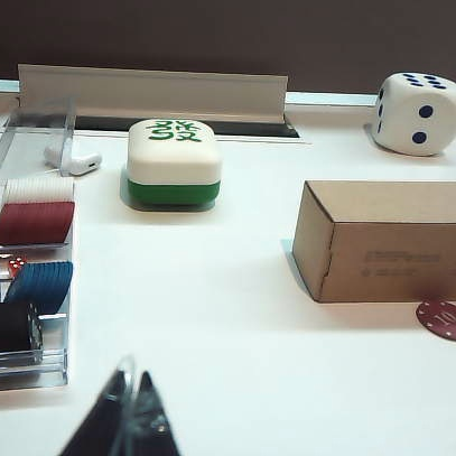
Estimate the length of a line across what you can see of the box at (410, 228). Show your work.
True size ~ 8.9 cm
Edge pixels: (410, 182), (410, 300)
Size in pixels = 300 - 182 = 118 px
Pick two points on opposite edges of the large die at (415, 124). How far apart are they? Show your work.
True size ~ 10.0 cm
Edge pixels: (410, 153), (424, 74)
Size in pixels = sqrt((424 - 410)**2 + (153 - 74)**2) = 80 px
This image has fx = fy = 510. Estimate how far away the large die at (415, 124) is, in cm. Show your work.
Distance from the camera = focal length * true size / size in pixels = 510 * 10.0 / 80 = 63.8 cm
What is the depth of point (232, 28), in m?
0.705
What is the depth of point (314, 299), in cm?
36.8
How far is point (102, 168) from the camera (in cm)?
54.5
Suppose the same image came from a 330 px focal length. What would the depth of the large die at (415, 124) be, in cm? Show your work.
Distance from the camera = focal length * true size / size in pixels = 330 * 10.0 / 80 = 41.2 cm
